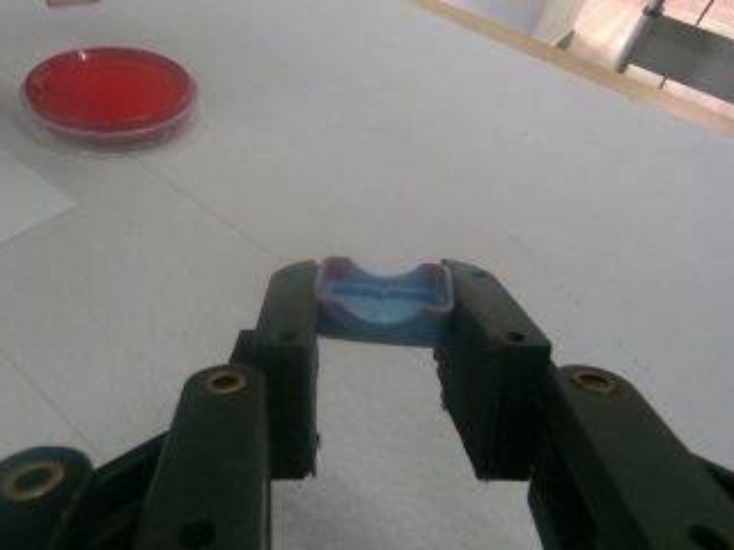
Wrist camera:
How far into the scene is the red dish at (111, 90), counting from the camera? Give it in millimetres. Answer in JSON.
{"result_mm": 230}

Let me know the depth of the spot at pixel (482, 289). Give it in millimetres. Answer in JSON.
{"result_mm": 85}

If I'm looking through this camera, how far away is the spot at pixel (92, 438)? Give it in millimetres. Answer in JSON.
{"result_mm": 135}

